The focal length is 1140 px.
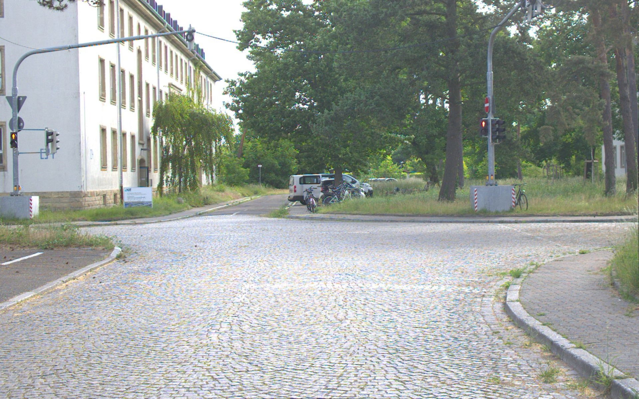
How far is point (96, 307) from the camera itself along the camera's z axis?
557 inches

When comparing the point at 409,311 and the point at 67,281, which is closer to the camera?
the point at 409,311

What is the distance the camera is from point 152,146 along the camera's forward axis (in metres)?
69.3

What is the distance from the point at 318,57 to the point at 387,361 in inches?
1992

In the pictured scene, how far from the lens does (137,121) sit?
211 ft

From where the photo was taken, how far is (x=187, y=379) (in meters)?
8.73

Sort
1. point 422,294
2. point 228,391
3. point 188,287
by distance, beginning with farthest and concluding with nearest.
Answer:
point 188,287 → point 422,294 → point 228,391

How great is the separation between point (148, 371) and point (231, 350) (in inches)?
45.8

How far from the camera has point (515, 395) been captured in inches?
319

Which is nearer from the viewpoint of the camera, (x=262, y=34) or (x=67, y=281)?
(x=67, y=281)

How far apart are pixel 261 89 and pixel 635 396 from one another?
54.0 meters

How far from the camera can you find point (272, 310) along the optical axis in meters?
13.2

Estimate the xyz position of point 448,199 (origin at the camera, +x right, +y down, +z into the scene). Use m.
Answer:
(5.60, 0.18, 48.68)

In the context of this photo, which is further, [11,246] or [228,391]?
[11,246]

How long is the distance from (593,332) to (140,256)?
546 inches

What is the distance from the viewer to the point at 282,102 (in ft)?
200

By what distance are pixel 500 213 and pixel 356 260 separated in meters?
20.4

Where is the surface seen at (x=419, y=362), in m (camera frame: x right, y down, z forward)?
(0.86, 1.39, 9.58)

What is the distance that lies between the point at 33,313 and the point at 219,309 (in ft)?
8.44

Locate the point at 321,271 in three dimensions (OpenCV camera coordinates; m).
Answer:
(0.07, 1.21, 18.17)

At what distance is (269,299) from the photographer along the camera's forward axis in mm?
14377

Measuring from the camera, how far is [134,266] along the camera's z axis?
20836 mm

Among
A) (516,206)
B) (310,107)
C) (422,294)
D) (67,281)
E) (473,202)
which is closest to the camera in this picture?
(422,294)
